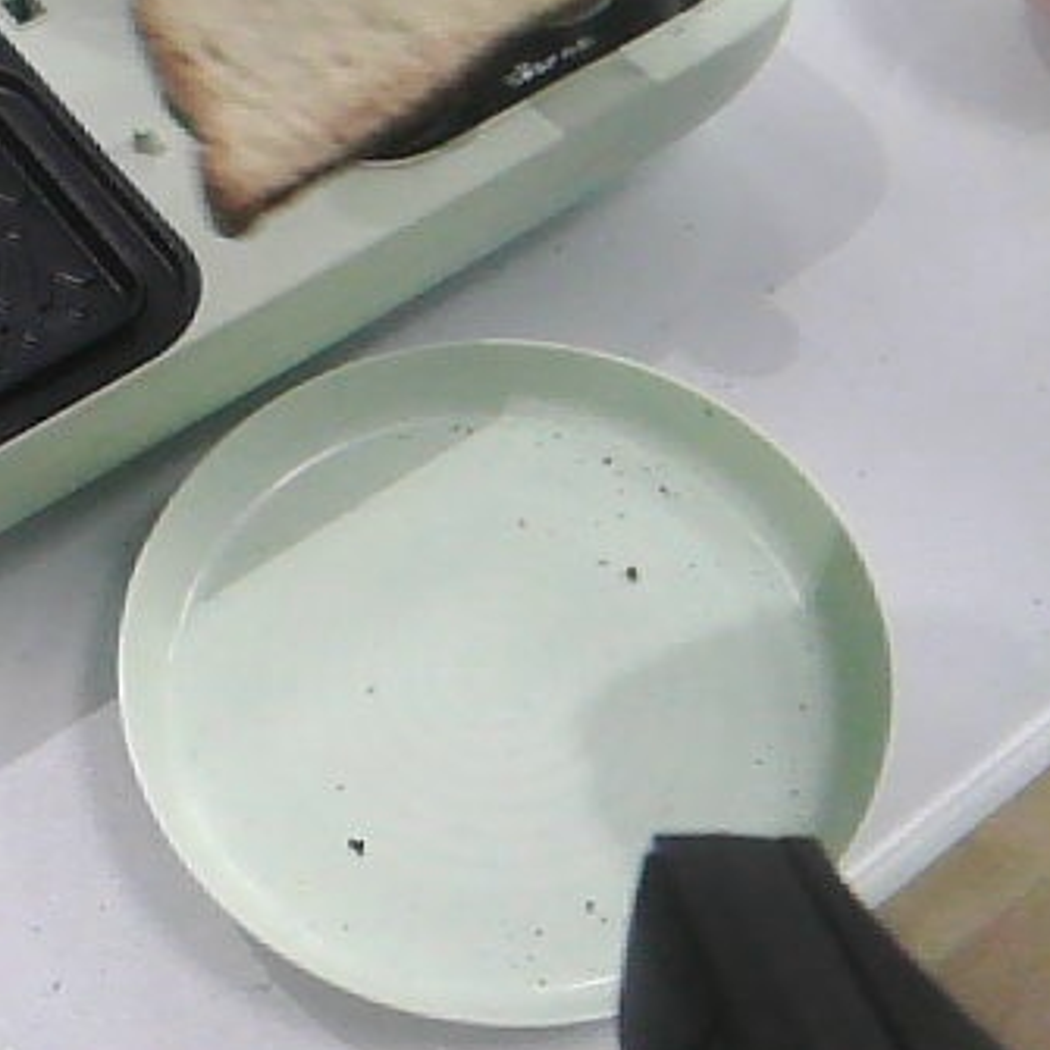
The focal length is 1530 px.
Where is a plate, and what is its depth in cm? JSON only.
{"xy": [490, 612], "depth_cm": 39.4}
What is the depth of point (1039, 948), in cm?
112.2
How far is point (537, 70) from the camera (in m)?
0.413
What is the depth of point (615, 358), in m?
0.414
